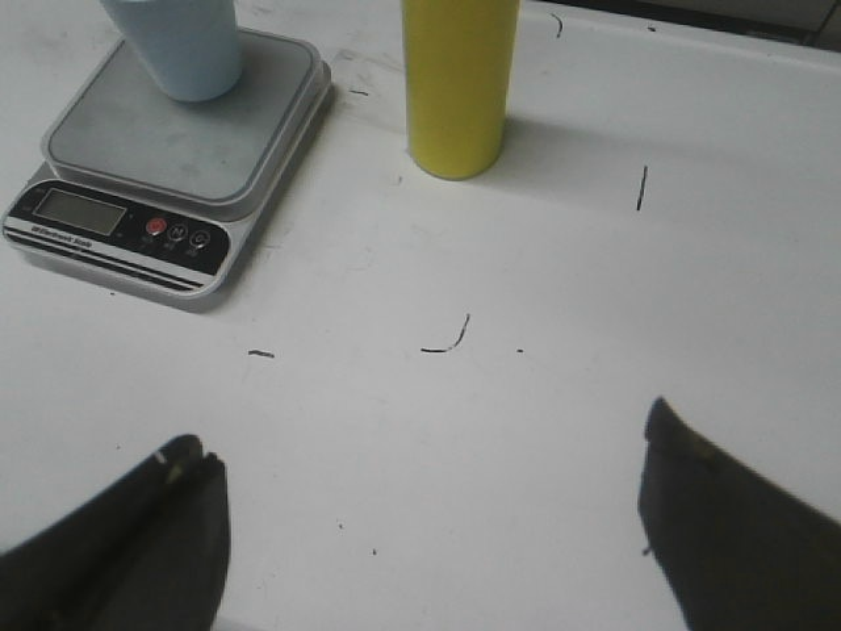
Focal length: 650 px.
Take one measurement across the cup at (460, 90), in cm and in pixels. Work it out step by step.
Real span ≈ 5.9 cm
Edge pixels: (406, 90), (506, 90)
Span in the image = 506 - 406 = 100 px
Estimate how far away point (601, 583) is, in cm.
30.9
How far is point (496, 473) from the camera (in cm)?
33.5
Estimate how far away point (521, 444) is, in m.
0.342
